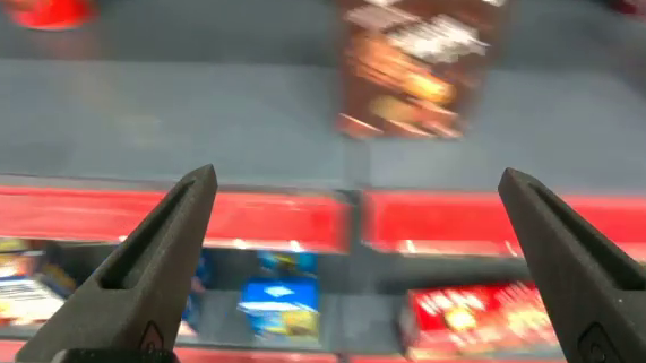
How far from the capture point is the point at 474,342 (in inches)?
22.05

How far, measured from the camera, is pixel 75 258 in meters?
0.58

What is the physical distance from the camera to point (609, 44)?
329 mm

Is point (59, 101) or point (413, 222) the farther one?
point (59, 101)

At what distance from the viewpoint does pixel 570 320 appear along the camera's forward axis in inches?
3.29

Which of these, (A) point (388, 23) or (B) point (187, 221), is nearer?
(B) point (187, 221)

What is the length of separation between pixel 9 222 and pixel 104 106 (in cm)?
10.9

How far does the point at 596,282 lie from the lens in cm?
7.6

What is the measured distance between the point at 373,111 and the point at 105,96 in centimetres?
22.8

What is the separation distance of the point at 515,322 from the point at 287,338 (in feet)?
1.16

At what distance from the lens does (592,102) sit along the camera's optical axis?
11.12 inches

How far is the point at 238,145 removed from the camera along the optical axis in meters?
0.27

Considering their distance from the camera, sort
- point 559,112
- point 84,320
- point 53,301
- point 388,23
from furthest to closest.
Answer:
point 53,301 > point 559,112 > point 388,23 > point 84,320

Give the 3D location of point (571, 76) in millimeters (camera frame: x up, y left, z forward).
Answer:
(88, -208, 303)

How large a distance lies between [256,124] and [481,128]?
16.9 centimetres

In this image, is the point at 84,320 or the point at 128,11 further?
the point at 128,11

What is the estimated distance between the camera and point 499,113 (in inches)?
10.96

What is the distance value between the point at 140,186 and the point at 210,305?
1.439 feet

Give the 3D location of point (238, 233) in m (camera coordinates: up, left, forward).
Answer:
(-0.037, 0.059, 0.261)

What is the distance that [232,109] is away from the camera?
0.30 meters

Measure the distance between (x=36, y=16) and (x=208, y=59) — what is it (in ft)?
0.62

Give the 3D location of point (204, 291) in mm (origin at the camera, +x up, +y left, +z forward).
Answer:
(-191, 206, 644)

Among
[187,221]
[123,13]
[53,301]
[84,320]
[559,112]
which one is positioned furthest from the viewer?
[53,301]
